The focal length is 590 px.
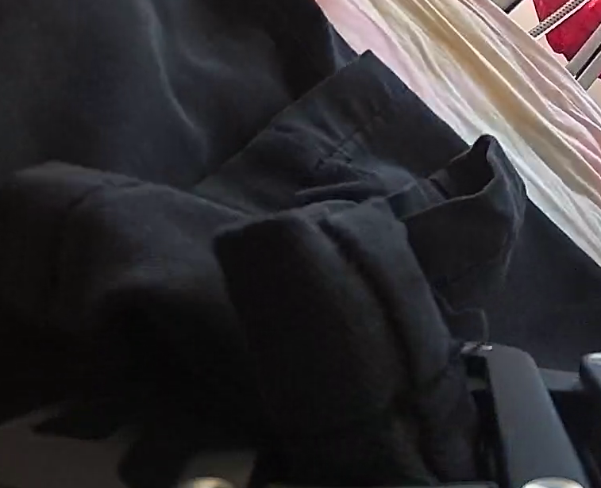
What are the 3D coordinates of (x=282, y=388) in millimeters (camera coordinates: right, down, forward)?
(-2, 17, 69)

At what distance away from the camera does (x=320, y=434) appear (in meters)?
0.07

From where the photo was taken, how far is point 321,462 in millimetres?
68

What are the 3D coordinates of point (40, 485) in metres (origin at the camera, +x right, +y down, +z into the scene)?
(-0.031, 0.028, 0.060)

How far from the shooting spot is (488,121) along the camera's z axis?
50.4 cm

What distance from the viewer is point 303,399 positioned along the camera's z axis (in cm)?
6.8

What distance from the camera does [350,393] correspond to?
2.65 inches

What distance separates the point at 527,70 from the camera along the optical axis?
65.0 cm

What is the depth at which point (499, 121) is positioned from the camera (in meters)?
0.52

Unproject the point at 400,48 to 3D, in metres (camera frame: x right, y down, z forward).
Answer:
(0.085, -0.170, 0.491)

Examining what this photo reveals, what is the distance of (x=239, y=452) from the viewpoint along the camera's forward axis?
0.225 feet

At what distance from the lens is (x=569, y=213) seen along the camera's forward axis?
1.515 feet
